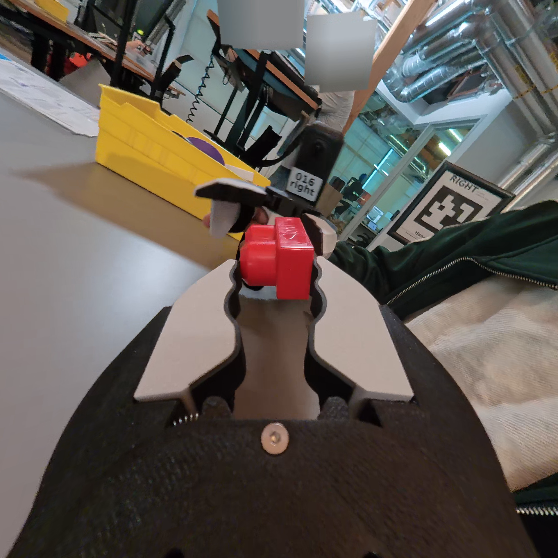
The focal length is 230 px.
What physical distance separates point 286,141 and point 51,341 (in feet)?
7.461

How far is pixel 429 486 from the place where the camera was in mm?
43

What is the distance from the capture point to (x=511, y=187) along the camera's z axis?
2477 mm

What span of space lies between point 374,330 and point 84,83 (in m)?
3.576

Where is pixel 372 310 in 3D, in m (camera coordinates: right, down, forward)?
(0.036, 0.012, 0.090)

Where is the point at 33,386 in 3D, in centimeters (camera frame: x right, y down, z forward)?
(-13.2, 5.8, 12.6)

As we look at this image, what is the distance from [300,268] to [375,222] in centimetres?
535.5

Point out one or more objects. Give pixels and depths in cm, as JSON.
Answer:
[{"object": "yellow bin", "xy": [145, 145], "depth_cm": 34.3}, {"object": "grey table", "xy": [60, 272], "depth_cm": 18.6}, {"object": "red block", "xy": [277, 259], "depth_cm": 12.3}]

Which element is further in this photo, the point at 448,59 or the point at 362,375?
the point at 448,59

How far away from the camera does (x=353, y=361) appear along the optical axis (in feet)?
0.232

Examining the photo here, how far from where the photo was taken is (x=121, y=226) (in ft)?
0.900

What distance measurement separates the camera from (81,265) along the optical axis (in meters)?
0.202

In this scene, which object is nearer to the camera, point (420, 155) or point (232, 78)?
point (232, 78)

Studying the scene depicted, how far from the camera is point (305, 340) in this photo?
31.4 cm

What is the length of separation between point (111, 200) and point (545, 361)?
19.85 inches

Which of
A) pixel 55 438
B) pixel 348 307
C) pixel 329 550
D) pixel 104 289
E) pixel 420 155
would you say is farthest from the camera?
pixel 420 155

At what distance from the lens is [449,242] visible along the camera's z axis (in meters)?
0.365

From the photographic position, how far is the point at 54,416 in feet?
0.398
